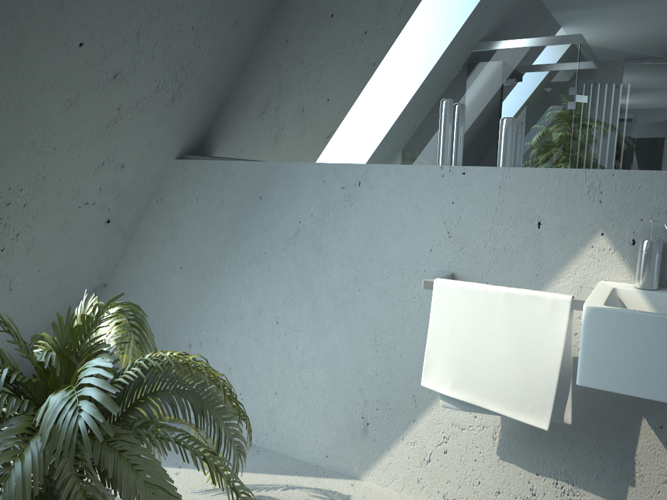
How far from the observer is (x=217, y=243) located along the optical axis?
251 centimetres

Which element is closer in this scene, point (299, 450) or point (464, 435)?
point (464, 435)

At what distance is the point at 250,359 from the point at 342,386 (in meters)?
0.46

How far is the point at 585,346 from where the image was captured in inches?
55.7

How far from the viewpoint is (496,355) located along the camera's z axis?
1.73 m

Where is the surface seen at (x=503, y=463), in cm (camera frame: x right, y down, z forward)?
(58, 73, 197)

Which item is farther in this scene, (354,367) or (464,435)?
(354,367)

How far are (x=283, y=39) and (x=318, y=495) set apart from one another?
1.80m

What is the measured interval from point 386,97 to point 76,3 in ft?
3.53

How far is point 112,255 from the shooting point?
277 cm

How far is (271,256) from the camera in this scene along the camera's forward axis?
2.37 meters

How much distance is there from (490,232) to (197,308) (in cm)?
137

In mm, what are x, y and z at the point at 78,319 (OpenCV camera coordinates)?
(-695, 189, 1573)

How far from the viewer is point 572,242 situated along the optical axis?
5.84 ft

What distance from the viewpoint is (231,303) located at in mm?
2508

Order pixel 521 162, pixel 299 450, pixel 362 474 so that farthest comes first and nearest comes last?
pixel 299 450
pixel 362 474
pixel 521 162

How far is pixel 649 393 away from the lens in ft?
4.44

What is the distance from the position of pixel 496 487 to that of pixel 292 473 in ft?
2.58

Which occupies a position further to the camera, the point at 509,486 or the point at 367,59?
the point at 367,59

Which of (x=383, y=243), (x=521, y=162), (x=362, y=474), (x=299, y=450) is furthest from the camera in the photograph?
(x=299, y=450)

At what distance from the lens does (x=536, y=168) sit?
1810mm

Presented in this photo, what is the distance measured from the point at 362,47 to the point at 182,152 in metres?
0.94

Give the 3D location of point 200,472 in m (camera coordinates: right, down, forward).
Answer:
(-0.53, 0.88, 2.28)
